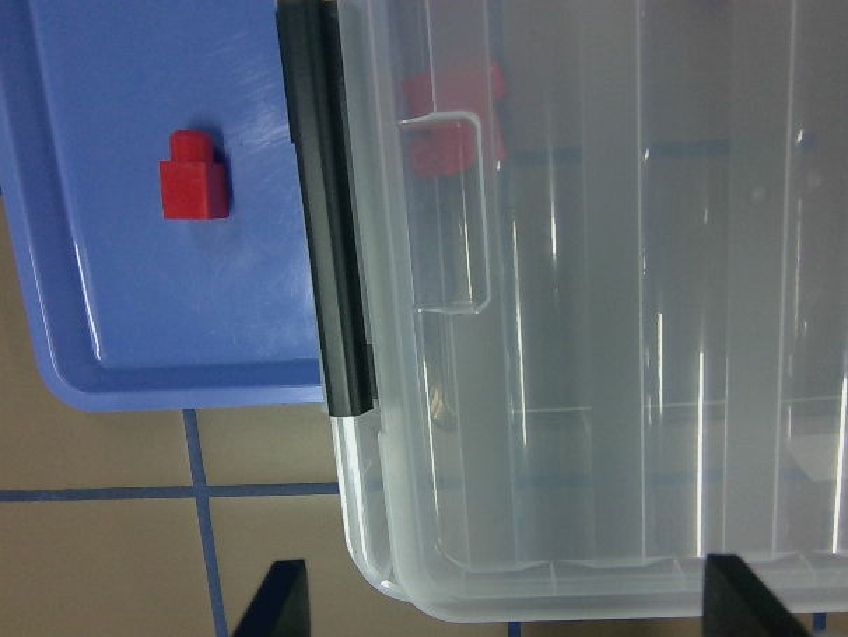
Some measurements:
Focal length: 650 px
Which way and how far, horizontally and vertically, to line the fingers up with the red block at (193, 181)?
A: 18.1 centimetres to the left; 12.9 centimetres up
B: 18.1 centimetres to the right; 12.9 centimetres up
C: 18.1 centimetres to the right; 12.9 centimetres down
D: 18.1 centimetres to the left; 12.9 centimetres down
Answer:
A: 18.1 centimetres to the left; 12.9 centimetres up
What's the approach-axis offset to the red block at (193, 181) from the fingertips?
A: 27.5 centimetres
B: 16.9 centimetres
Answer:
A: 27.5 centimetres
